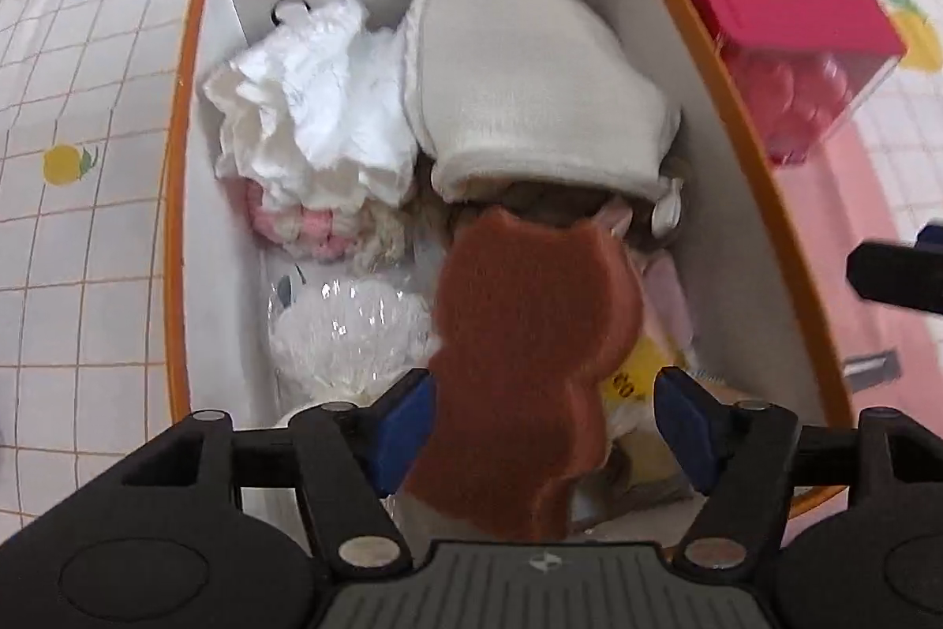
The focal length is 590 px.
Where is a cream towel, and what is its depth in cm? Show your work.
Position in the image: (535, 85)
Edges: (403, 70), (679, 126)
Size in the image = √((679 − 403)² + (126 − 70)²) = 282 px
Physical size ≈ 12.3 cm
Depth = focal length × physical size ÷ size in the image = 590 × 12.3 ÷ 282 = 25.7 cm
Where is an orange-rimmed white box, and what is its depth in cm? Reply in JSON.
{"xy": [709, 46], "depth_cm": 22.1}
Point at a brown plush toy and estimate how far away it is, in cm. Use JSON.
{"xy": [519, 338], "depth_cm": 19.4}
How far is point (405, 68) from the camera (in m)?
0.252
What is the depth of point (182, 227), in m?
0.174
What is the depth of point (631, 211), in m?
0.236
